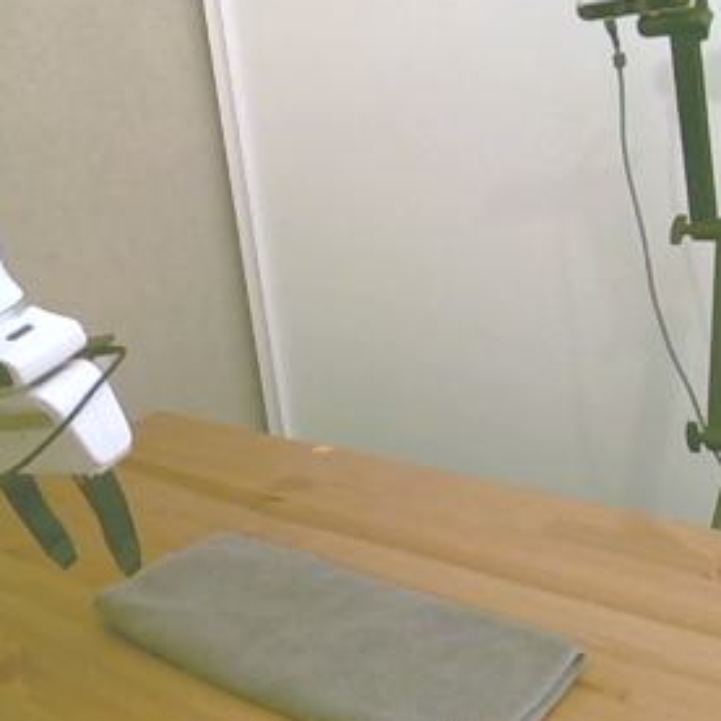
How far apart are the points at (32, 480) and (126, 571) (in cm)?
11.3
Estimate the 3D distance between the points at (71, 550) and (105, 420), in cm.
18.5
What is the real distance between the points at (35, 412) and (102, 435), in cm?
5.9
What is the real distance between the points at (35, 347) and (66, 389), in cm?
3.5
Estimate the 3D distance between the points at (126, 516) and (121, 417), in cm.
9.2
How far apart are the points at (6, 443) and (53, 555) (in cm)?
11.4
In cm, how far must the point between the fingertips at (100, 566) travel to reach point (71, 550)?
4.1
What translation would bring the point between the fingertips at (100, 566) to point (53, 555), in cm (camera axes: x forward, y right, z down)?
1.6, -4.0, -0.4
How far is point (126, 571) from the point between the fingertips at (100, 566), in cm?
5.0
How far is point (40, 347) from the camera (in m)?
0.691
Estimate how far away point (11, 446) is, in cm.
75.8
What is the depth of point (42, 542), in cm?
81.6
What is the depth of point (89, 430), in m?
0.690
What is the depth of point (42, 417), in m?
0.717
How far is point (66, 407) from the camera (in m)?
0.683
